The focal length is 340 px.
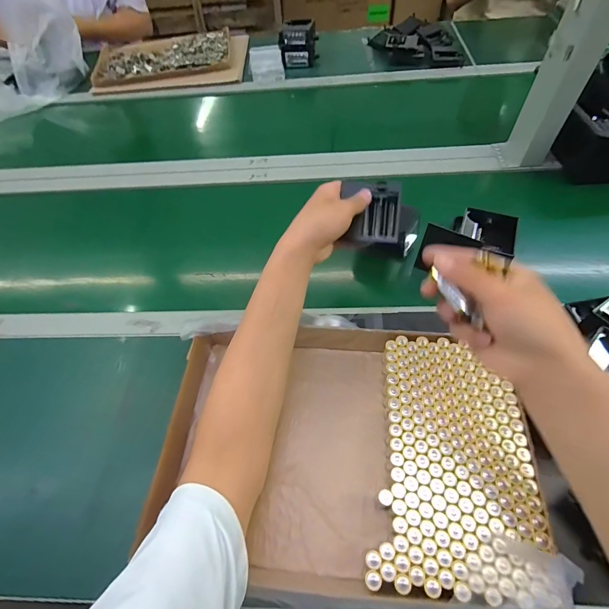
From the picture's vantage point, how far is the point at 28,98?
0.966 metres

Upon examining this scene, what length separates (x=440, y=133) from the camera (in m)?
1.033

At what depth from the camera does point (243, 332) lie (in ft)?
1.232

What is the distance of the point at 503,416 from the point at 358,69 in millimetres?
972

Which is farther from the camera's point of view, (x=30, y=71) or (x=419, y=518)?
(x=30, y=71)

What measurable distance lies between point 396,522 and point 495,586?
0.291 ft

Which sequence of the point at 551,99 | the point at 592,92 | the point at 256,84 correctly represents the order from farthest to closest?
the point at 256,84, the point at 592,92, the point at 551,99

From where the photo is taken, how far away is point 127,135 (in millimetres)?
1238

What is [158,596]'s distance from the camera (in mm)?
231

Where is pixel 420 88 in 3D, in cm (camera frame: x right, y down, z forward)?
(32.1, -59.8, 95.2)

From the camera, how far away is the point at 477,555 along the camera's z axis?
303 mm

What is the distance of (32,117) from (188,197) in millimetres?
568

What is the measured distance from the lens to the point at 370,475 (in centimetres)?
38.5

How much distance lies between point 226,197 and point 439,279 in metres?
1.329

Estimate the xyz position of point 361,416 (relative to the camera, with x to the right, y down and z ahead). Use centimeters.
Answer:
(7.0, 13.8, 42.6)

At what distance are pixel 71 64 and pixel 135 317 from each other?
3.257 ft

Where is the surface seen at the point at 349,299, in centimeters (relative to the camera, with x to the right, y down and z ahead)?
(10.3, -1.1, 78.6)

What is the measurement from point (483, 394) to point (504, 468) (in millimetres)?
73

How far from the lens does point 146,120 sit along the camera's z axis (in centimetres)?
154.5

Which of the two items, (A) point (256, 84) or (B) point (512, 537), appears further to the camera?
(A) point (256, 84)

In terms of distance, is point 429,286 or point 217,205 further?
point 217,205

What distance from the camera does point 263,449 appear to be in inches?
14.32

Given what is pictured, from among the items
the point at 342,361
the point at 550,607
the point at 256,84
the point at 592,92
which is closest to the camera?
the point at 550,607
